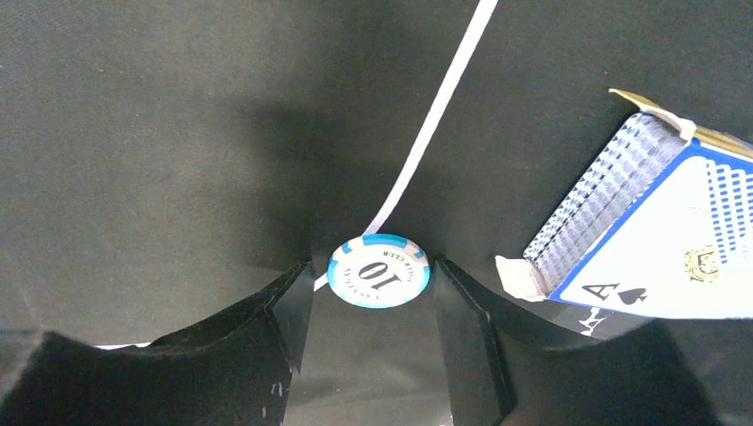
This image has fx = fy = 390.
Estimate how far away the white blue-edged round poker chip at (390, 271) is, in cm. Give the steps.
Physical size ≈ 3.9 cm
Edges: (328, 271), (429, 271)
Apparent size = 429 - 328 = 101 px
Distance = focal length · physical size / apparent size = 390 · 3.9 / 101 = 15.1 cm
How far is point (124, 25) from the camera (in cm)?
9.4
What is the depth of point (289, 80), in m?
0.10
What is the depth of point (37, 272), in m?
0.15
